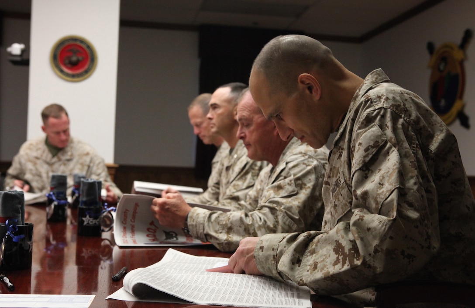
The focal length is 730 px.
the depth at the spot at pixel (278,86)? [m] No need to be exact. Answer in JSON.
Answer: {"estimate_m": 1.6}
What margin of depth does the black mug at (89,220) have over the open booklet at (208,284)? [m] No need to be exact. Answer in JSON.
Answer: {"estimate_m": 0.6}
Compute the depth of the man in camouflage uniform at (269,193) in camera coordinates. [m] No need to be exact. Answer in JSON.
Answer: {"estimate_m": 1.9}
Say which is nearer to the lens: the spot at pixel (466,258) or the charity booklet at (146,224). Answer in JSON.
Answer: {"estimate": "spot at pixel (466,258)"}
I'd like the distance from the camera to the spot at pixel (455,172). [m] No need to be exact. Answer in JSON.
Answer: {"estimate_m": 1.5}
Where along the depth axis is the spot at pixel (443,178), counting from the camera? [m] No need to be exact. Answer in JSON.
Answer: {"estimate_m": 1.5}
